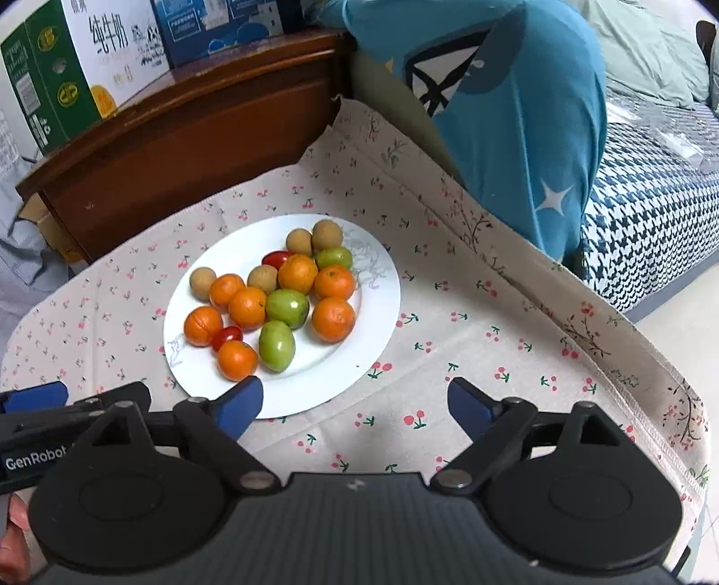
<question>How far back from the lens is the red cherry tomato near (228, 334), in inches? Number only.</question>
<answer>9.6</answer>
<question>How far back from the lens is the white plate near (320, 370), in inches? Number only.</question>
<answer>9.1</answer>
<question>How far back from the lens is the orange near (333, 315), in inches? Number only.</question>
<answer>9.1</answer>
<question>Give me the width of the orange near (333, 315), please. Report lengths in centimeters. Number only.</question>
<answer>3.0</answer>
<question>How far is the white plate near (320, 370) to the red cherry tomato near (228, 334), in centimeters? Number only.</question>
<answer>7.8</answer>
